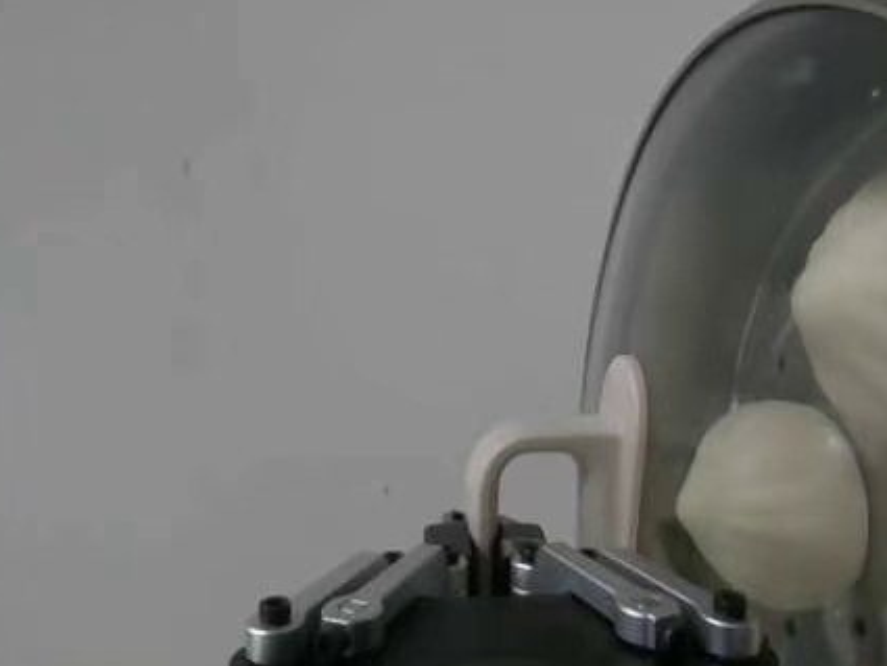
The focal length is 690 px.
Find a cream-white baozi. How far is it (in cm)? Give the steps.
Location: (769, 506)
Edges: (704, 556), (853, 457)
Size in the image = √((853 − 704)² + (556 − 457)²) = 179 px
Actual size ≈ 6.5 cm
Depth = focal length × actual size / size in the image = 690 × 6.5 / 179 = 25.1 cm
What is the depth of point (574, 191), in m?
0.474
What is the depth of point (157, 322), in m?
0.482
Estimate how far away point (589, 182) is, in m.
0.474
